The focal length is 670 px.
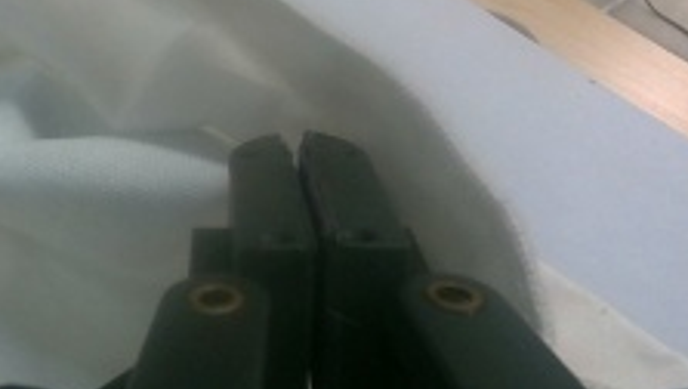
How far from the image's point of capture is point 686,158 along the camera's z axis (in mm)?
331

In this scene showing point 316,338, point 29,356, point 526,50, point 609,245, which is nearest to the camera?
point 316,338

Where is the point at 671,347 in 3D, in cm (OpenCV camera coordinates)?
(11.3, 5.3, 26.2)

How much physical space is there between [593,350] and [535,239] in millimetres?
45

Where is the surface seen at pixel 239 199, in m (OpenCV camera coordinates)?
(-0.014, 0.001, 0.089)

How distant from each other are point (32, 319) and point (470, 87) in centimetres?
21.8

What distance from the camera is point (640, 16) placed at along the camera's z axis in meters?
1.659

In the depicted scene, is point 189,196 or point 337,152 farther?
point 189,196

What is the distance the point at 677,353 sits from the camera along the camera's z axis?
261 millimetres

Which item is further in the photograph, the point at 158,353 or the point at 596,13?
the point at 596,13

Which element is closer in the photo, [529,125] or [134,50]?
[134,50]

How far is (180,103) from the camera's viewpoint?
138mm

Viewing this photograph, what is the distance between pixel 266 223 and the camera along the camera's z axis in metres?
0.084

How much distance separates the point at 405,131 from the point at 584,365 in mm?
165

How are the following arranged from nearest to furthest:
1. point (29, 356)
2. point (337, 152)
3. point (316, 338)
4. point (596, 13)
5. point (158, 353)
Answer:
point (158, 353) → point (316, 338) → point (337, 152) → point (29, 356) → point (596, 13)

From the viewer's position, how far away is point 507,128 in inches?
12.14

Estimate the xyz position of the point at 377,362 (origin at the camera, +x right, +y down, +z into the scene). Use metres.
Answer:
(0.004, 0.020, 0.082)

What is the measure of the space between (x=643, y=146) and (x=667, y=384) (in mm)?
117

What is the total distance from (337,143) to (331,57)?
0.017 m

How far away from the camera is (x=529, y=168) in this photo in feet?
0.975

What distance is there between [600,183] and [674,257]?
39 millimetres

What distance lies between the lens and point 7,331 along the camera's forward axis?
17.3cm

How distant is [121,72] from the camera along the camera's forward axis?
0.451 ft
